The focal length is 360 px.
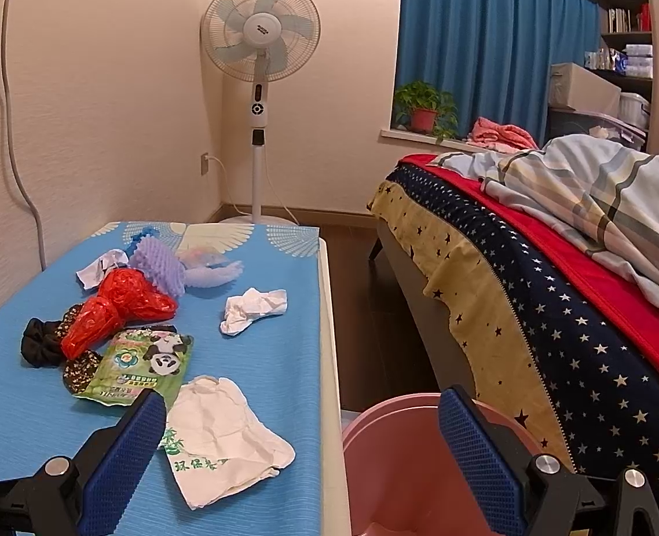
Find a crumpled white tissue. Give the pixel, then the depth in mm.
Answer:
(252, 307), 409 mm

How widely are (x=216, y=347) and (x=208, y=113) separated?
1.26 meters

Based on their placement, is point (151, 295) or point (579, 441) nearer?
point (579, 441)

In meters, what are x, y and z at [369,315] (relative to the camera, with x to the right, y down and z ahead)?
(0.126, 0.149, 1.118)

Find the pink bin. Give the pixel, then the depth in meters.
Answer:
(408, 502), 0.422 meters

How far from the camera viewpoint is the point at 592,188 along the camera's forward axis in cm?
43.8

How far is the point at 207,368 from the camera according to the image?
0.33 metres

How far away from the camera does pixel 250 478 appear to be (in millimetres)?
211

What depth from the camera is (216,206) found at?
5.293 ft

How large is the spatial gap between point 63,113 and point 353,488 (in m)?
0.73

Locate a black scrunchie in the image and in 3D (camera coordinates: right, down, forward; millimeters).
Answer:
[40,345], at (-318, 80, 292)

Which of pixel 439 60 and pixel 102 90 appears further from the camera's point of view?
pixel 439 60

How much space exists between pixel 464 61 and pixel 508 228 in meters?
2.08

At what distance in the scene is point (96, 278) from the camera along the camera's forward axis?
435mm

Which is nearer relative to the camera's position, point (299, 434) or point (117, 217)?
point (299, 434)

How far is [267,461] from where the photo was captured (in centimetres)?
23.3

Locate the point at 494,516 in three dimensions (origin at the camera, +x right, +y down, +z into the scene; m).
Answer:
(0.042, 0.059, 0.064)

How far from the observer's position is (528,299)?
1.244 ft

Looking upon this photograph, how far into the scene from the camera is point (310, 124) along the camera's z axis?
5.058 ft

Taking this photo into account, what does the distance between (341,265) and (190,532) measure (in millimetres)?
1239
